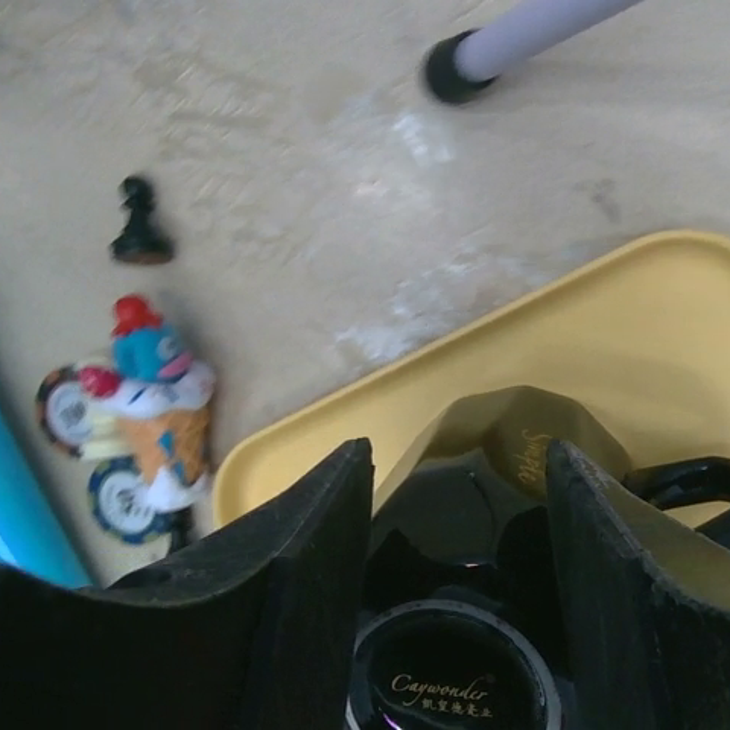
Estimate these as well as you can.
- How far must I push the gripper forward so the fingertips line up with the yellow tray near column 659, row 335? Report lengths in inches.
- Looks like 3.1 in.
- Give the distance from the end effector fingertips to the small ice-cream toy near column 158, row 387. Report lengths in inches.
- Close to 5.2 in.
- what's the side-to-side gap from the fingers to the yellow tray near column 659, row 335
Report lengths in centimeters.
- Should be 6.7 cm to the right.
